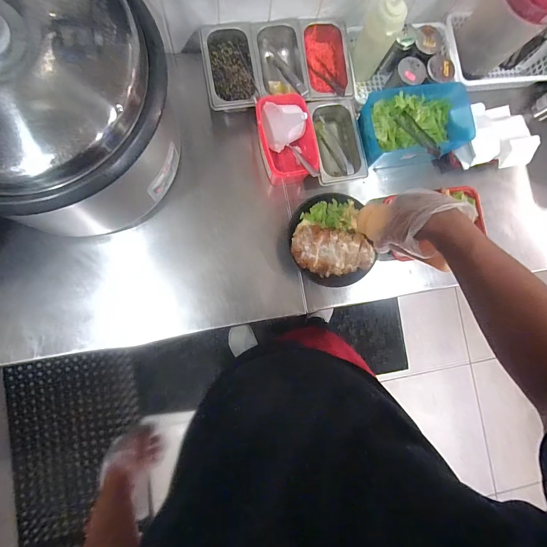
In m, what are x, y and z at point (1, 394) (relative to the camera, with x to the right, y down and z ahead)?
(-1.099, 0.488, 1.327)

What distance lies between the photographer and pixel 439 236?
43.0 centimetres

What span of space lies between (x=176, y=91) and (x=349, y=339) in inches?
46.86

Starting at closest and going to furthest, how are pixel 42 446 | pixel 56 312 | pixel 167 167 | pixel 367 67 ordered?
pixel 167 167 < pixel 56 312 < pixel 367 67 < pixel 42 446

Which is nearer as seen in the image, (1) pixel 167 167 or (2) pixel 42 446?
(1) pixel 167 167

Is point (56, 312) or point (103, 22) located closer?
point (103, 22)

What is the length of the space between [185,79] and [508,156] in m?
0.748

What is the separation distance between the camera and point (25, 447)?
4.664 feet

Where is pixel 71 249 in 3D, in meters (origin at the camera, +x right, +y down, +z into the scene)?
(-0.395, -0.047, 0.643)

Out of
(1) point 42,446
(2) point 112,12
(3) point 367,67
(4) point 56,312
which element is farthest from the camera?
(1) point 42,446

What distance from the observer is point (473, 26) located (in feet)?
2.387

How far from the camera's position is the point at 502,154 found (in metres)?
0.724

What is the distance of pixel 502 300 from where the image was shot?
0.392 meters

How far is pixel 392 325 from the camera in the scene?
1600mm

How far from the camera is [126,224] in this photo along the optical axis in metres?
0.685

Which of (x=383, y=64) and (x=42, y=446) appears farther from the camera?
(x=42, y=446)

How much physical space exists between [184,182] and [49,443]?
1417 millimetres

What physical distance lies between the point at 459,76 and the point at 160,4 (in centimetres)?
63.5

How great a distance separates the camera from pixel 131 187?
659 millimetres

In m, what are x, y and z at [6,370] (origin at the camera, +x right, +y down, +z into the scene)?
(-1.095, 0.400, 1.349)

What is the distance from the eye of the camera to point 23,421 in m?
1.401

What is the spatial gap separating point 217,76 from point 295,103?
0.179m

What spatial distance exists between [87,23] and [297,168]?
42.6 centimetres
